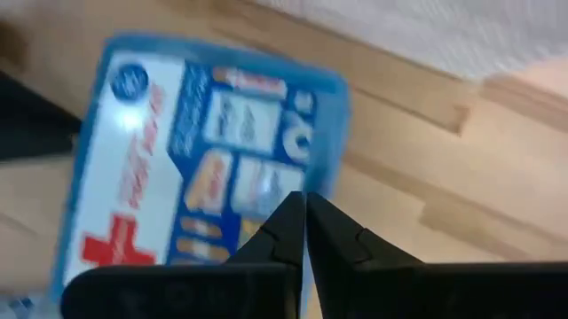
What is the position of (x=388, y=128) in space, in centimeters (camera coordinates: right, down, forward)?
(6.2, -1.9, 17.1)

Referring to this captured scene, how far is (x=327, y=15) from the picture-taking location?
17.4cm

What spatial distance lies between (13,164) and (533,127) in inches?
13.09

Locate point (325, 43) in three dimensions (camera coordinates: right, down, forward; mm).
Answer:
(25, -71, 176)

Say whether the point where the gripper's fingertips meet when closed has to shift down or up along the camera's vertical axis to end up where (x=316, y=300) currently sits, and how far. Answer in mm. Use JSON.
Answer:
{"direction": "down", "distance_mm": 65}

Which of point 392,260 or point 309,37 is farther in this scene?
point 309,37

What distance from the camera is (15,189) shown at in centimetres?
19.9

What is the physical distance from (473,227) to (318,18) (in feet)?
0.503

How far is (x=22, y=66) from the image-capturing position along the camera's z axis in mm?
198

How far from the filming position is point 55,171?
0.195 metres

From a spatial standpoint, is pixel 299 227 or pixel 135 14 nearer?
pixel 299 227

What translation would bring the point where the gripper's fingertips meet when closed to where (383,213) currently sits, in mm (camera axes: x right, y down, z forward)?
(48, 13, 61)

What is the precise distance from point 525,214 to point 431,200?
0.051 meters

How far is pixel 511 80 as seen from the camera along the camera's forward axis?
16.3 centimetres

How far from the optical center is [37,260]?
19.6 centimetres

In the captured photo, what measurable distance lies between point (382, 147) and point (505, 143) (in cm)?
6.9

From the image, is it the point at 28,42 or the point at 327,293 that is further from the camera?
the point at 28,42

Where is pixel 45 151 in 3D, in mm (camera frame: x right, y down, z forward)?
(-138, -5, 165)

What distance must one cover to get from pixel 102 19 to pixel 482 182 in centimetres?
26.1

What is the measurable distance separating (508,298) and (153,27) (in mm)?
217

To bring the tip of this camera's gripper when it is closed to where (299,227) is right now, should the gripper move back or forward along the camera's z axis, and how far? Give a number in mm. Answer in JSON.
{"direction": "back", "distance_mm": 34}

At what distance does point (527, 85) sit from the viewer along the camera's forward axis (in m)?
0.162

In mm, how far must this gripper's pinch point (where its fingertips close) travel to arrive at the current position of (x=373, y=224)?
77

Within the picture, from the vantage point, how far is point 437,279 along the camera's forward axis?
0.113 ft

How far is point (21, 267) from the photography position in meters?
0.198
